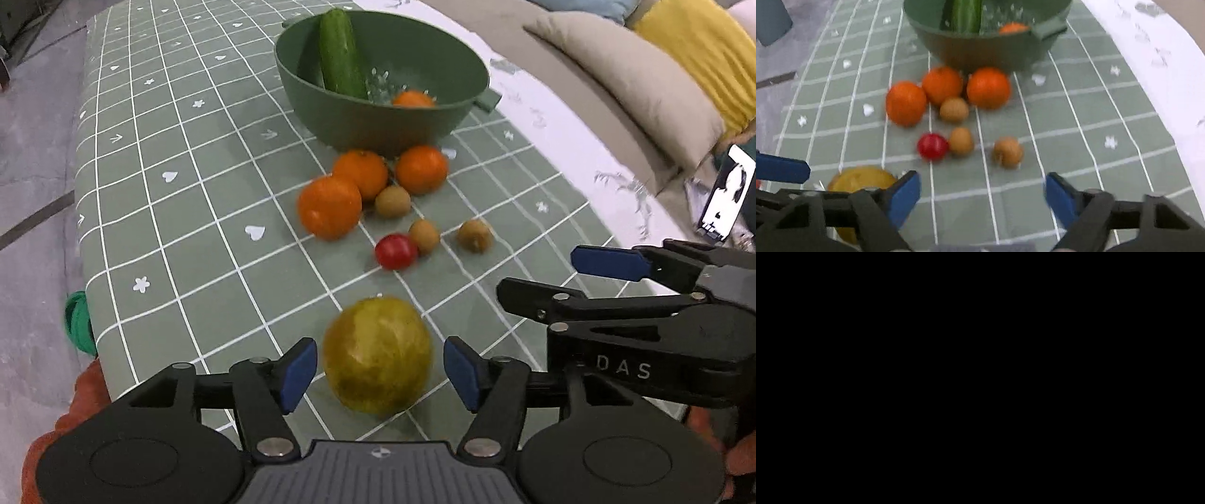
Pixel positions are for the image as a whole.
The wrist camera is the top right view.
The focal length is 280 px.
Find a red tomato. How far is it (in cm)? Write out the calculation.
Position in the image: (932, 146)
Endpoints: (920, 138), (945, 155)
Apparent size = √((945 − 920)² + (155 − 138)²) = 30 px
Real size ≈ 2.8 cm
Distance from the camera = focal length × real size ÷ apparent size = 280 × 2.8 ÷ 30 = 26.1 cm
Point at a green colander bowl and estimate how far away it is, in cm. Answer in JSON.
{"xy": [928, 35], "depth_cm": 25.6}
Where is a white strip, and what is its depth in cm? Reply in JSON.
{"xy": [1173, 98], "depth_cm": 27.5}
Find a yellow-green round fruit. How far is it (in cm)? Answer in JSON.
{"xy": [861, 180], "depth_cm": 18.5}
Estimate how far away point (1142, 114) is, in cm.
26.6
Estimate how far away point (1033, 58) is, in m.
0.282
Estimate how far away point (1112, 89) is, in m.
0.291
